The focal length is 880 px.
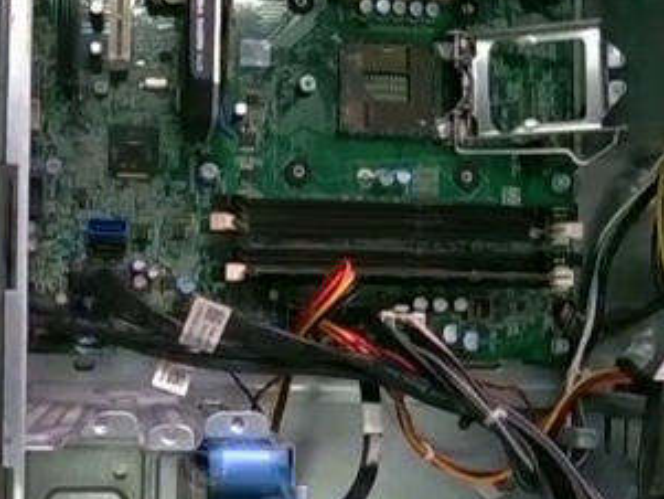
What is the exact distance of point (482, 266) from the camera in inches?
15.48

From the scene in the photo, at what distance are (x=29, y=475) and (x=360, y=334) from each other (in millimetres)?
154

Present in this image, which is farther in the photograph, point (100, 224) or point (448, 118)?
point (448, 118)

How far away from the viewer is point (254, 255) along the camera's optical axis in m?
0.368

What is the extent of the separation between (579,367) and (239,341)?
0.163 meters

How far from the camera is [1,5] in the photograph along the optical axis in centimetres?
21.3

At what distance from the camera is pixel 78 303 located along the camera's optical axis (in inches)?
13.16

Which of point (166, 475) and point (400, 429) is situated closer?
point (166, 475)

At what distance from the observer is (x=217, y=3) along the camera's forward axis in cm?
31.1

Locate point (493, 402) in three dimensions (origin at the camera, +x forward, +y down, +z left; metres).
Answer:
(0.333, 0.057, -0.058)

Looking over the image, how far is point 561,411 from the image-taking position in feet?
1.245

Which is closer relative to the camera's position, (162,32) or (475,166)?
(162,32)

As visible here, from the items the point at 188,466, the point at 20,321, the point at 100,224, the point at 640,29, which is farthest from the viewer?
the point at 640,29

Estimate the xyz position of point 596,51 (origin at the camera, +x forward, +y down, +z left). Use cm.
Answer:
(39.7, -8.2, -10.9)

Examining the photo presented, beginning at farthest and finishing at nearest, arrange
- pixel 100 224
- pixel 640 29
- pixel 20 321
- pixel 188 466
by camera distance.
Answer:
pixel 640 29 > pixel 100 224 > pixel 188 466 > pixel 20 321

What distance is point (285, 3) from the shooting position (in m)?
0.390

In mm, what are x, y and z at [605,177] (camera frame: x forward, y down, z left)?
(428, -32, -123)

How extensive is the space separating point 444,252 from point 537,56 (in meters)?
0.097

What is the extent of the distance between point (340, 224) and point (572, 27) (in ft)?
0.421

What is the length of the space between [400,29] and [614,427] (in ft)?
0.622

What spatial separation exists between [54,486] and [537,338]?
22.2cm

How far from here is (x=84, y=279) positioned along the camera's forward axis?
322mm

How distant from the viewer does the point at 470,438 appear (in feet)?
1.344
